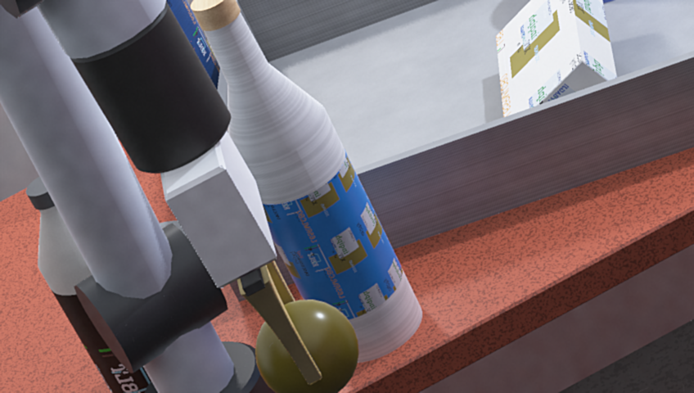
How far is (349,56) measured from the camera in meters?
2.077

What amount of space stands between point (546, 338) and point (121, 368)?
36.05 inches

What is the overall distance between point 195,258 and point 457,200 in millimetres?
251

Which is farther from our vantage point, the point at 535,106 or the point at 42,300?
the point at 42,300

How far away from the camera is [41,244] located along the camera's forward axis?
1.678m

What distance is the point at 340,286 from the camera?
1.628 meters

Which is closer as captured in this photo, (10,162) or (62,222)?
(62,222)

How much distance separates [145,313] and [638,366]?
3.539 ft

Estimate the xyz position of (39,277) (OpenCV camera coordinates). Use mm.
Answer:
(-270, 71, 1973)

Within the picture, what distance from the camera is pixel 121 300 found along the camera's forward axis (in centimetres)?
158.6

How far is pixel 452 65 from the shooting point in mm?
1982

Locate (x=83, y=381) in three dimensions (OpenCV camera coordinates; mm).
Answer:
(-211, 148, 1801)

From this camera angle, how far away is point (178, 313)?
62.85 inches

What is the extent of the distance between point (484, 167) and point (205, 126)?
618 mm

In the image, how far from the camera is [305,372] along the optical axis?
47.05 inches

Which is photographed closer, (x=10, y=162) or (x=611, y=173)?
(x=611, y=173)

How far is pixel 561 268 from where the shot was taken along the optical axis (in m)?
1.661
